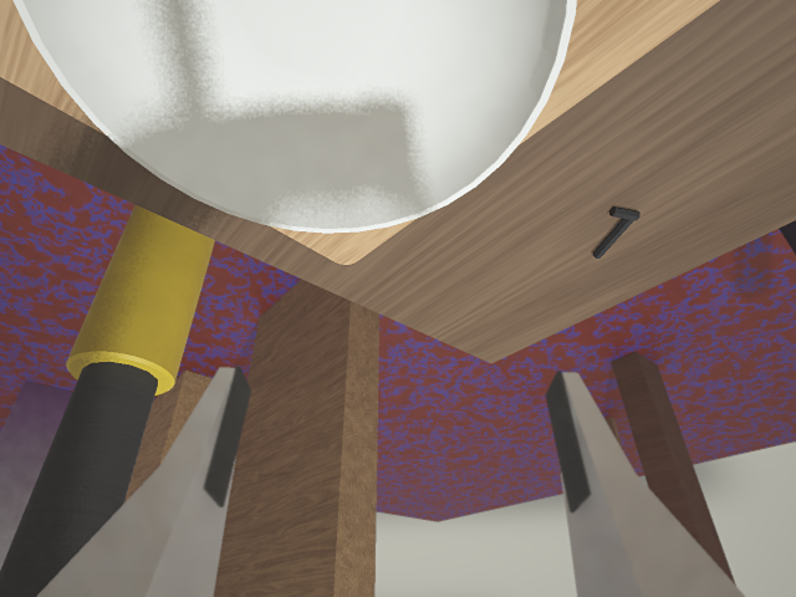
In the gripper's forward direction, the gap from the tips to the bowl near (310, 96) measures 15.6 centimetres.
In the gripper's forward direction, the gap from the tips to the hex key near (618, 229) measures 16.9 centimetres.
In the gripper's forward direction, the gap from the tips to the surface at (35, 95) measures 15.8 centimetres.
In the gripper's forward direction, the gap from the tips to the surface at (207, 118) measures 13.9 centimetres.
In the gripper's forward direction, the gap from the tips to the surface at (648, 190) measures 17.2 centimetres.
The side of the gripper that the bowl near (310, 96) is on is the left.
